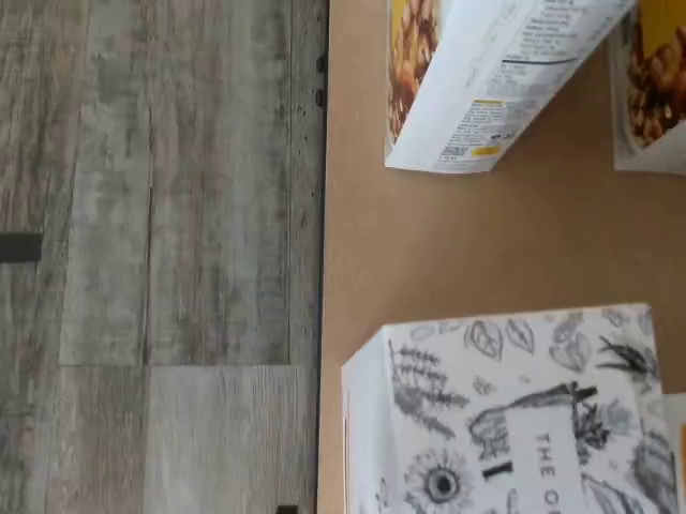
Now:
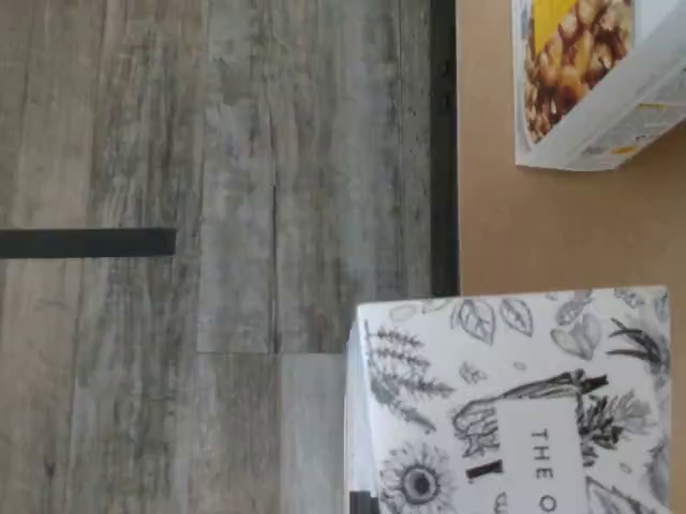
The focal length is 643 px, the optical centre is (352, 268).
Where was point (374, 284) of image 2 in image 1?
[255, 291]
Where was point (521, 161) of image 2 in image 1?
[388, 163]
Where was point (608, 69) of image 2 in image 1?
[428, 61]
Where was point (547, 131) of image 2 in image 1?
[399, 131]
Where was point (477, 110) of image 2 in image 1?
[347, 109]
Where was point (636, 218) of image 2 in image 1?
[510, 224]
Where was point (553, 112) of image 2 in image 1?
[401, 111]
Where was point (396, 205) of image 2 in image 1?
[281, 208]
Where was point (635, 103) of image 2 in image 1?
[469, 99]
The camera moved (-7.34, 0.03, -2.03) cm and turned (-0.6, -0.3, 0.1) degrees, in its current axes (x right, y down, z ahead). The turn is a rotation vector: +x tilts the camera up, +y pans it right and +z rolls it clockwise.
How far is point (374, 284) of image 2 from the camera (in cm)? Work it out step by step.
In image 1: (255, 291)
Lens distortion: small
Corrected for the turn = (255, 291) rotated by (0.6, 0.3, -0.1) degrees = (259, 284)
Disparity in x = 259 - 374 = -115 px
Pixels from centre = 259 - 352 = -93 px
Depth = (focal length * move right - pixels from centre * move ahead) / disparity = (643 * (-7.34) - (-93) * (-2.03)) / (-115) = (-4719.62 - 188.79) / (-115) = -4908.41 / (-115) = 42.7 cm
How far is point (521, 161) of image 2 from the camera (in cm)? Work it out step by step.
In image 1: (388, 163)
Lens distortion: small
Corrected for the turn = (388, 163) rotated by (0.6, 0.3, -0.1) degrees = (391, 156)
Disparity in x = 391 - 521 = -130 px
Pixels from centre = 391 - 352 = 39 px
Depth = (focal length * move right - pixels from centre * move ahead) / disparity = (643 * (-7.34) - 39 * (-2.03)) / (-130) = (-4719.62 - (-79.17)) / (-130) = -4640.45 / (-130) = 35.7 cm
